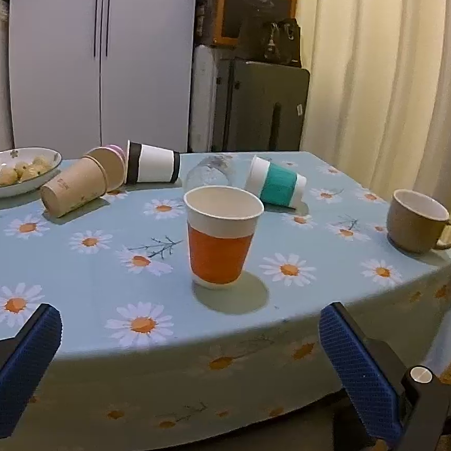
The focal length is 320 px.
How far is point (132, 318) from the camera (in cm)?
28.8
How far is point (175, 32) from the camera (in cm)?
154.6
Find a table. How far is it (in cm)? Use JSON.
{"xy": [66, 264], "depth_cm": 34.9}
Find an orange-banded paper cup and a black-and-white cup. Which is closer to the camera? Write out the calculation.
Orange-banded paper cup: at (223, 236), depth ≈ 29.4 cm
Black-and-white cup: at (152, 162), depth ≈ 53.1 cm
Depths: 29.4 < 53.1
Closer to the camera: orange-banded paper cup
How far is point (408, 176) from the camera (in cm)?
95.7
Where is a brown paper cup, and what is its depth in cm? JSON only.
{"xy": [74, 192], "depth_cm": 43.4}
